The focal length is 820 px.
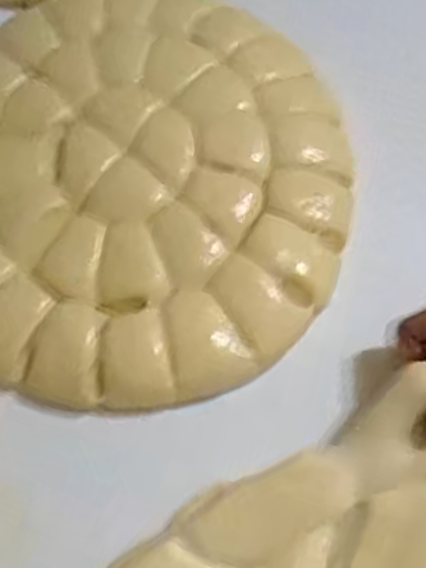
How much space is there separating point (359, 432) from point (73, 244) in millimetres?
230

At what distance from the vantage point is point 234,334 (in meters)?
0.542

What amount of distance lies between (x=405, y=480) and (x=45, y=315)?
0.252 m

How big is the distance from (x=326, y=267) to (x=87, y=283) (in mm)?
162

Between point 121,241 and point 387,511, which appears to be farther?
point 121,241

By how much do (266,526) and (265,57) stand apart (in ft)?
1.108

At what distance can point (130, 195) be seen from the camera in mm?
574

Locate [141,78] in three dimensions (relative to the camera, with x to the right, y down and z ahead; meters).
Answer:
(-0.052, -0.150, 0.597)

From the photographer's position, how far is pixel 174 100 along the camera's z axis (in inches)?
23.15

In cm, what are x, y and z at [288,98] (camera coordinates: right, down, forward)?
(5.5, -13.6, 59.4)

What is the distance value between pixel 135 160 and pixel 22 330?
0.139m

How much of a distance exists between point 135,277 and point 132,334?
1.55 inches

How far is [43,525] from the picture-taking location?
556 millimetres

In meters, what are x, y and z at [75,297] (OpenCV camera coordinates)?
(-0.091, 0.008, 0.556)

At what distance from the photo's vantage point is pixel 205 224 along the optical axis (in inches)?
22.10

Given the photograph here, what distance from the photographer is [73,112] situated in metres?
0.600

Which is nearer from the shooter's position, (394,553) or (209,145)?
(394,553)

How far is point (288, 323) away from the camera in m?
0.542

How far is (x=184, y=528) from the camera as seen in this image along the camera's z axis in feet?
1.699

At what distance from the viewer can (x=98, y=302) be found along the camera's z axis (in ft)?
1.819
